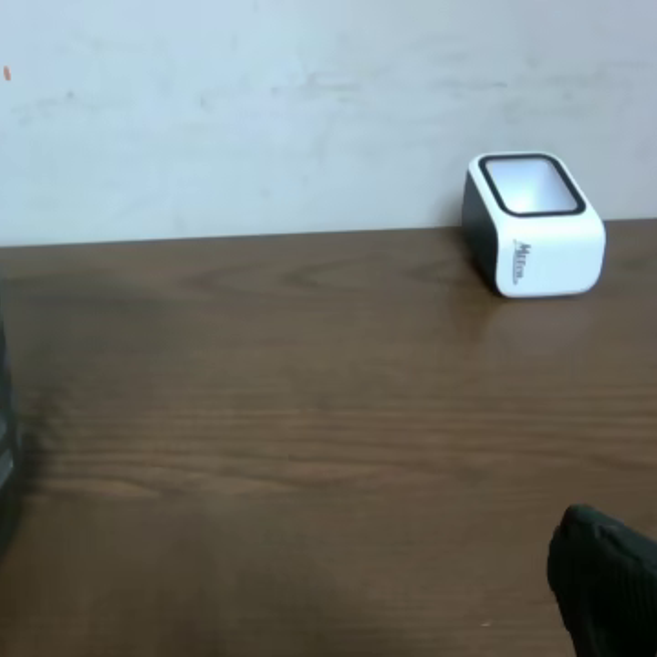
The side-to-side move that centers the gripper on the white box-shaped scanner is 20.7cm to the right.
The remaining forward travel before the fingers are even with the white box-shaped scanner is 36.8cm.
